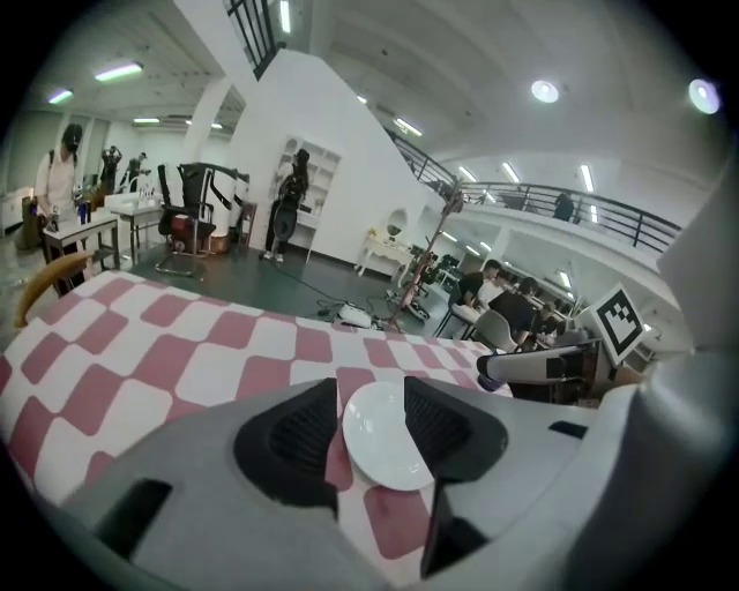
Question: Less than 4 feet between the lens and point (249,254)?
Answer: no

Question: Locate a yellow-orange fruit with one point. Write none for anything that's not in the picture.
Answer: none

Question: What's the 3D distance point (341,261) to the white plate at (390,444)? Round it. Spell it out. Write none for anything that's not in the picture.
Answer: twelve feet

